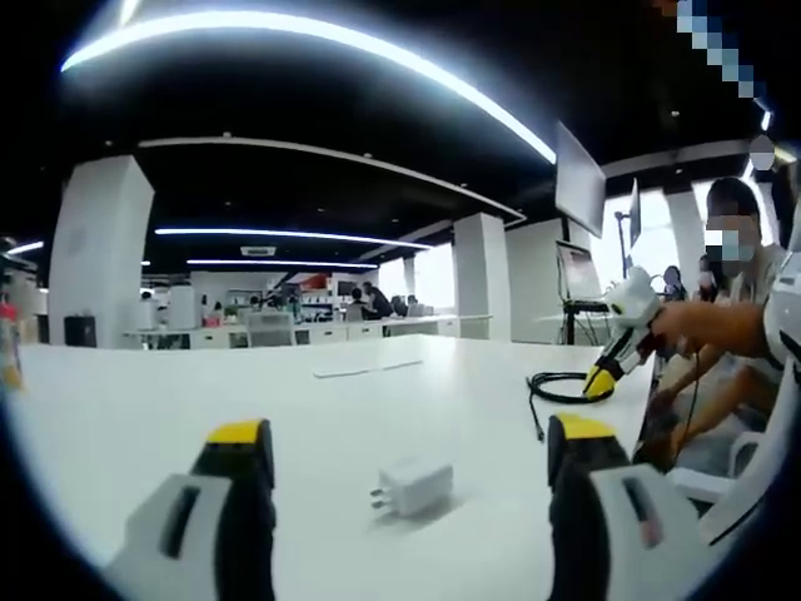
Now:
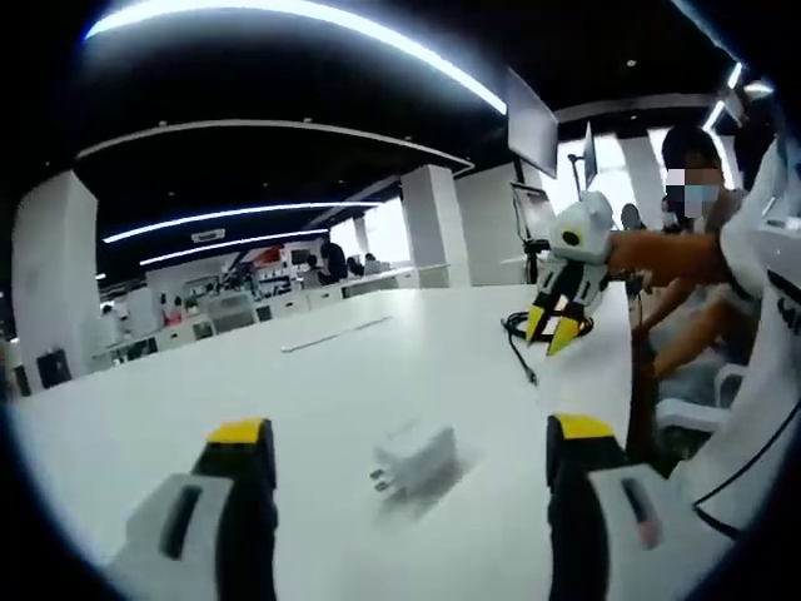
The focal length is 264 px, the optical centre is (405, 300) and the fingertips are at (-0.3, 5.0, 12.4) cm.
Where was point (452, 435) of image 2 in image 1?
[451, 472]
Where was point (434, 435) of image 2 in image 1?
[434, 469]
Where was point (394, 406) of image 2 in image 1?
[407, 442]
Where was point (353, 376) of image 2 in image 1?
[375, 410]
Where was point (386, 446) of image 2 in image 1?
[388, 471]
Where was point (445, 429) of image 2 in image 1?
[445, 466]
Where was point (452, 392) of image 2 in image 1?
[463, 438]
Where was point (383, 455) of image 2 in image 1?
[385, 478]
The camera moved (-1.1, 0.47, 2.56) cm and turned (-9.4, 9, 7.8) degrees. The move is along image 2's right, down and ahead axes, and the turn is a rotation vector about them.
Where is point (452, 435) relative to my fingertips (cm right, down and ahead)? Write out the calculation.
In image 1: (451, 472)
Lens distortion: too large to triangulate
Depth by eye ~ 16.0 cm
Right of the camera ~ 3.1 cm
Down from the camera ~ 9.1 cm
Offset = (right, down, depth) - fingertips = (3.1, 9.1, 16.0) - (-0.3, 5.0, 12.4) = (3.4, 4.1, 3.6) cm
Between the fingers? no
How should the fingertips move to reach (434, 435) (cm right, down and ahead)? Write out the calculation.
In image 1: (434, 469)
Lens distortion: too large to triangulate
Depth by eye ~ 15.1 cm
Right of the camera ~ 1.8 cm
Down from the camera ~ 8.6 cm
Offset = (right, down, depth) - fingertips = (1.8, 8.6, 15.1) - (-0.3, 5.0, 12.4) = (2.1, 3.6, 2.7) cm
Between the fingers? no
